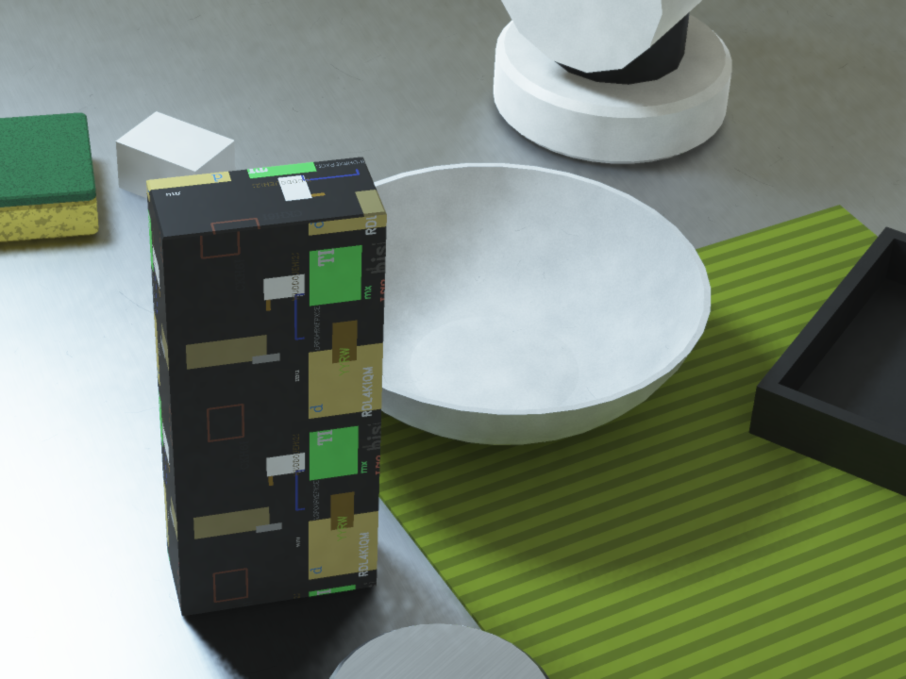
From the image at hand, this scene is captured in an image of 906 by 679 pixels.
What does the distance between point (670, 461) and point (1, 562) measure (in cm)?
29.0

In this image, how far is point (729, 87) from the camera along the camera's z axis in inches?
46.82

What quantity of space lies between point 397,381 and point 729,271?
0.626 feet

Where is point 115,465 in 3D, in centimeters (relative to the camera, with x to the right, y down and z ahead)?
(-14.6, 5.4, 91.9)

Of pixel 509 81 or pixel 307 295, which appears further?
pixel 509 81

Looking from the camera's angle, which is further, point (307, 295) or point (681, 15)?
point (681, 15)

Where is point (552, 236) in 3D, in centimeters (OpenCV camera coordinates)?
(4.8, -4.9, 101.5)

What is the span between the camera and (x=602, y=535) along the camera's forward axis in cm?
89.4

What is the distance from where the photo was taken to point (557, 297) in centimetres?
100.8

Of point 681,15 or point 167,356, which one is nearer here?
point 167,356

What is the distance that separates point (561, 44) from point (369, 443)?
35.2 cm

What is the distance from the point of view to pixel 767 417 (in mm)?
940

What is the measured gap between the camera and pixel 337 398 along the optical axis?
800mm

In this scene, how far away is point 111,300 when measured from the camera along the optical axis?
3.318 feet

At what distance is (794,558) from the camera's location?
88.8 centimetres

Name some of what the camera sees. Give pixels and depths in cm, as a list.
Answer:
- box (269, 379): 78.6 cm
- block (169, 152): 106.3 cm

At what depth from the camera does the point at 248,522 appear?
0.827 meters

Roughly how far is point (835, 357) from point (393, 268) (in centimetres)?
21.1
